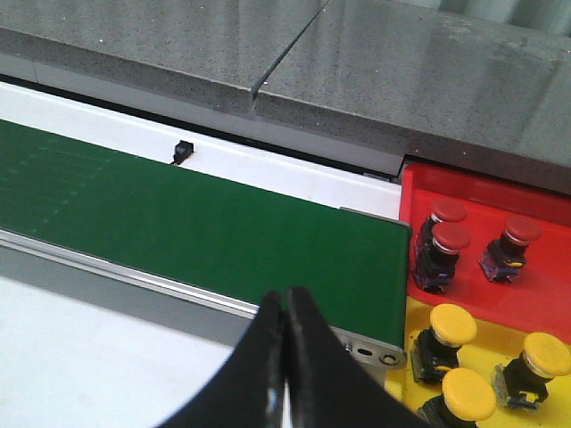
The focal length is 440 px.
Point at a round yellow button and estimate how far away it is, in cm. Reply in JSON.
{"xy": [468, 396], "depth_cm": 31.5}
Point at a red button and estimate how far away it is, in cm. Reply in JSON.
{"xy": [451, 235], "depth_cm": 44.3}
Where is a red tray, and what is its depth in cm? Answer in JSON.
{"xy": [533, 303], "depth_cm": 48.5}
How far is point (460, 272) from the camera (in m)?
0.510
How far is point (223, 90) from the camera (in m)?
0.608
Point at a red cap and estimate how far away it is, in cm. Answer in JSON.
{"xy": [449, 209], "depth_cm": 47.5}
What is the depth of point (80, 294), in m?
0.435
